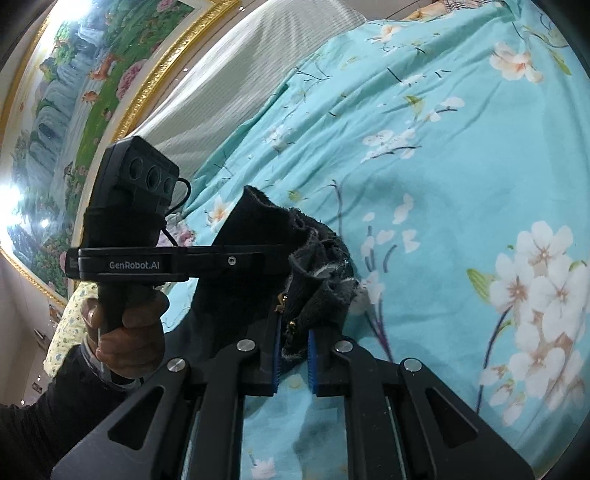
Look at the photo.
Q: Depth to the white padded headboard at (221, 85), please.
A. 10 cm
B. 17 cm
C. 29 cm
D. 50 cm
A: D. 50 cm
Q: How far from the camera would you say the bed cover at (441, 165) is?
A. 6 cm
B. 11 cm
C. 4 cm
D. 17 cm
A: B. 11 cm
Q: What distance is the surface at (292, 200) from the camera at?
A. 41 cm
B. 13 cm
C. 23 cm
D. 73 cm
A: C. 23 cm
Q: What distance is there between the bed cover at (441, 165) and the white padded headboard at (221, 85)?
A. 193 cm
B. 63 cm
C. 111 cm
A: B. 63 cm
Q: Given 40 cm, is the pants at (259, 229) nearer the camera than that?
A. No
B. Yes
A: B. Yes
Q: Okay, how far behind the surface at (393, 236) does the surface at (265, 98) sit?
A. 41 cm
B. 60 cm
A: A. 41 cm
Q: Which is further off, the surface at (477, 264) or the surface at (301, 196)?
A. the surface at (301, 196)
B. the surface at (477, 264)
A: A. the surface at (301, 196)
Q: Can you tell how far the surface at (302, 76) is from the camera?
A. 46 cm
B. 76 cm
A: A. 46 cm
